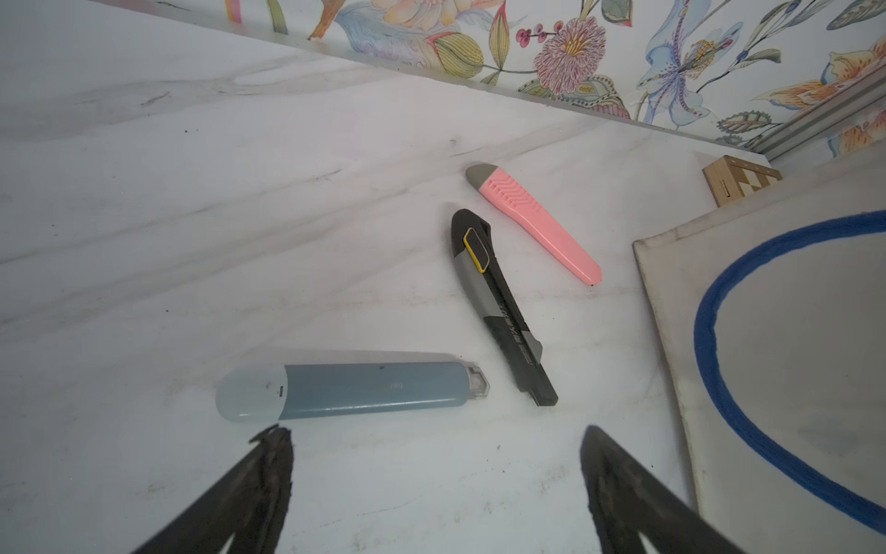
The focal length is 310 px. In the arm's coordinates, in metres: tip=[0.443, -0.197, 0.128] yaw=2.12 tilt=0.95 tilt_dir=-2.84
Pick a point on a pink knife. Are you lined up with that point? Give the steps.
Pink knife: pixel (496, 185)
Going straight down, the gripper lands at: (378, 436)
Gap right in the image: about 0.088 m
Gap up in the image: about 0.190 m
Image right, in the arm's axes = (cos(yaw), sin(yaw)) = (cos(2.12), sin(2.12)) = (-0.522, 0.853)
Image up, in the arm's axes = (-sin(yaw), cos(yaw)) = (-0.853, -0.522)
Move = gap right * image right + gap up * image up = 0.088 * (-0.522, 0.853) + 0.190 * (-0.853, -0.522) = (-0.208, -0.024) m
New position = tip + move = (0.443, -0.197) + (-0.208, -0.024) = (0.235, -0.221) m
Distance to move = sqrt((-0.208)^2 + (-0.024)^2) = 0.209 m
Lined up (within 0.02 m)? 0.209 >= 0.02, so no
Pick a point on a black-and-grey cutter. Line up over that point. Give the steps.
Black-and-grey cutter: pixel (478, 268)
Going straight down, the gripper lands at: (378, 436)
Gap right in the image: about 0.063 m
Gap up in the image: about 0.107 m
Image right, in the arm's axes = (cos(yaw), sin(yaw)) = (cos(2.12), sin(2.12)) = (-0.522, 0.853)
Image up, in the arm's axes = (-sin(yaw), cos(yaw)) = (-0.853, -0.522)
Move = gap right * image right + gap up * image up = 0.063 * (-0.522, 0.853) + 0.107 * (-0.853, -0.522) = (-0.124, -0.002) m
New position = tip + move = (0.443, -0.197) + (-0.124, -0.002) = (0.319, -0.199) m
Distance to move = sqrt((-0.124)^2 + (-0.002)^2) = 0.124 m
Already lined up (within 0.02 m)? 0.124 >= 0.02, so no
